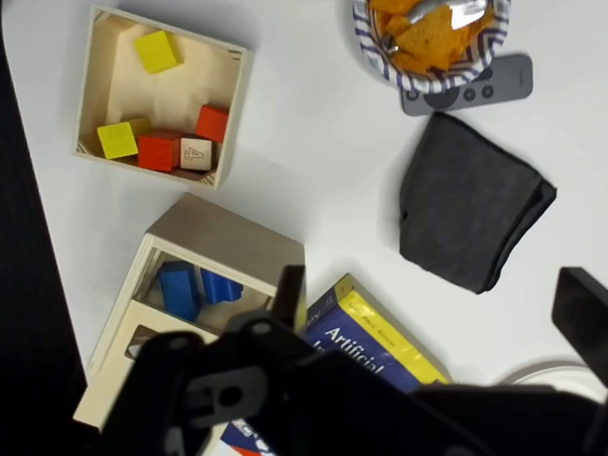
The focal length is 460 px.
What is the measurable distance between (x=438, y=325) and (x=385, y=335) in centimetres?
8.9

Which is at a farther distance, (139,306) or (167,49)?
(167,49)

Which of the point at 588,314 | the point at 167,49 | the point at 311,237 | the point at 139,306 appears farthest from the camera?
the point at 311,237

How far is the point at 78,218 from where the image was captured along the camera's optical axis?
1.715 feet

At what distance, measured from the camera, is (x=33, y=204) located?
136.7 centimetres

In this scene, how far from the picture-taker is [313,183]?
20.15 inches

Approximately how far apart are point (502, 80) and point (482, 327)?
0.297 m

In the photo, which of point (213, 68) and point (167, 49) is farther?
point (213, 68)

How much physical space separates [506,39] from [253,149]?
288mm

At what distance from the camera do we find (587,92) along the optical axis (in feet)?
1.585

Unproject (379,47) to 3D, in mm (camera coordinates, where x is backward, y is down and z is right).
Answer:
(-447, -175, 74)

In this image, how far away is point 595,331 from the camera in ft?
0.419

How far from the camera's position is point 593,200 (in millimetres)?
520

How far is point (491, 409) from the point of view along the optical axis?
87 millimetres

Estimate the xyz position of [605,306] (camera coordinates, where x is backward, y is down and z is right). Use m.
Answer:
(-0.123, 0.022, 0.084)

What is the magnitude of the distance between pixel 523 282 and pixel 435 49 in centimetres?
29.7

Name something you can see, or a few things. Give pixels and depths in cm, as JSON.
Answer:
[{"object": "dark cloth", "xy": [470, 202], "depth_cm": 50.1}, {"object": "book", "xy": [369, 342], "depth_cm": 52.1}]

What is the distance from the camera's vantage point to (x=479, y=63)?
17.53 inches
